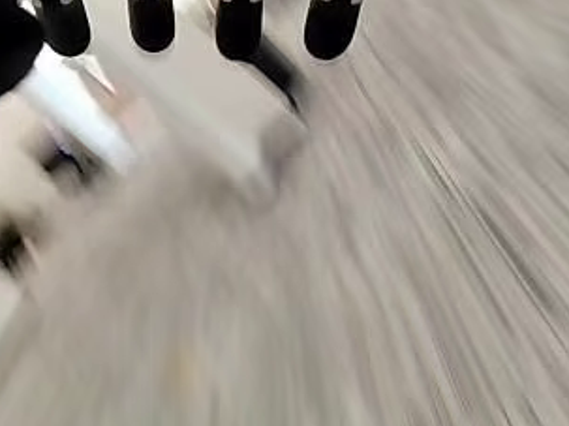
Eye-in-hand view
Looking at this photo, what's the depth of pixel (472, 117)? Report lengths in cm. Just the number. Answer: 126.9
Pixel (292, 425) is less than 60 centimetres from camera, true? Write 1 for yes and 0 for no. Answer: 0
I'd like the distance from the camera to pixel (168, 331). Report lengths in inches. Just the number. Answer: 63.2
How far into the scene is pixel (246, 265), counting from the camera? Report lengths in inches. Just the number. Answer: 60.2
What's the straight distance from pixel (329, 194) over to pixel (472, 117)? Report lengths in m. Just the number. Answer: 0.365
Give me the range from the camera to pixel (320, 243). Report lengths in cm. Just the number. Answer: 136.1
